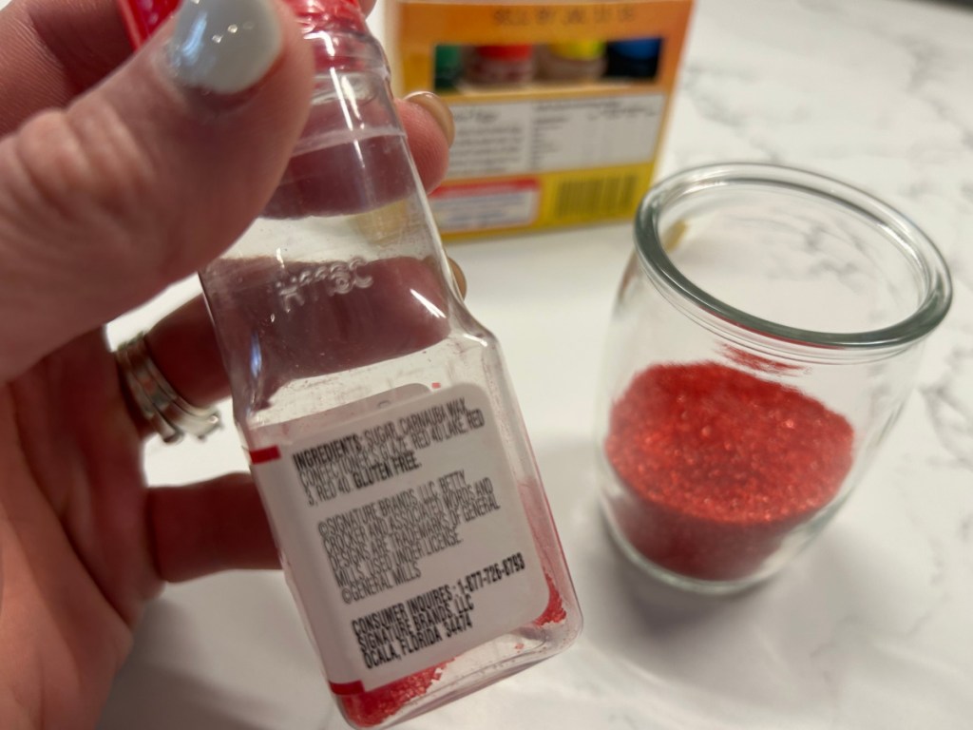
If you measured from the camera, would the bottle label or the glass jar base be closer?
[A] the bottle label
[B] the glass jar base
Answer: [A] the bottle label
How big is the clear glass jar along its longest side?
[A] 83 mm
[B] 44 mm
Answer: [A] 83 mm
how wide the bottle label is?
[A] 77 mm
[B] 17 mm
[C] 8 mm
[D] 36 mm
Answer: [D] 36 mm
